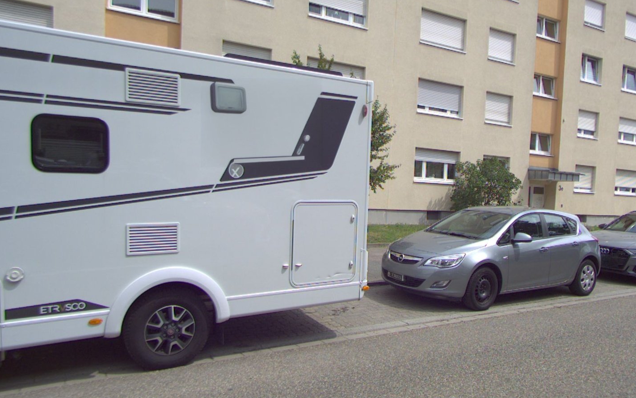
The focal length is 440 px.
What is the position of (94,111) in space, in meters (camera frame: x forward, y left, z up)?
(3.57, 1.77, 0.67)

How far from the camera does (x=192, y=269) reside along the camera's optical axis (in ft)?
13.2

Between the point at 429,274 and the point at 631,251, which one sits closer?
the point at 429,274

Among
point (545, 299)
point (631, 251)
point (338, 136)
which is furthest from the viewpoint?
point (631, 251)

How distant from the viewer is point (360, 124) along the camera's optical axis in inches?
189

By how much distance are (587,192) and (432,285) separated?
21.3 metres

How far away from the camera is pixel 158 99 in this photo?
3.79 meters

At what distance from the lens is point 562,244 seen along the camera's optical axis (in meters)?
7.45

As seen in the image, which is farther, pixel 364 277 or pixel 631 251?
pixel 631 251

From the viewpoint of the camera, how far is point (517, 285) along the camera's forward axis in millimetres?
6884

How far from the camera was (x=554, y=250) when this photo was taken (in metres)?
7.27

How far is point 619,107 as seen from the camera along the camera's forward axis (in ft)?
79.2

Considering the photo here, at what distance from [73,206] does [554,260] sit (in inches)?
279

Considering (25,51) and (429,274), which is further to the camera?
(429,274)

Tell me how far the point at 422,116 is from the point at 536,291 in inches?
465

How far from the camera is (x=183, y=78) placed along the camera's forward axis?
3853 mm

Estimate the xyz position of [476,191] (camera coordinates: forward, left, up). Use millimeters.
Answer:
(16945, -6161, 272)

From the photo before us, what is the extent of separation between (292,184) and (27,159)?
2.22 meters

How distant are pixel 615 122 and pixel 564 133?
466 cm

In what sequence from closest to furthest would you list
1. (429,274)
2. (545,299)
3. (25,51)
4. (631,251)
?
1. (25,51)
2. (429,274)
3. (545,299)
4. (631,251)

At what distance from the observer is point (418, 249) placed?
652cm

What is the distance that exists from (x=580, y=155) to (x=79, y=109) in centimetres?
2494

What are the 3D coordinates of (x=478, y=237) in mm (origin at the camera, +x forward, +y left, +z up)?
(6700, -2487, -565)
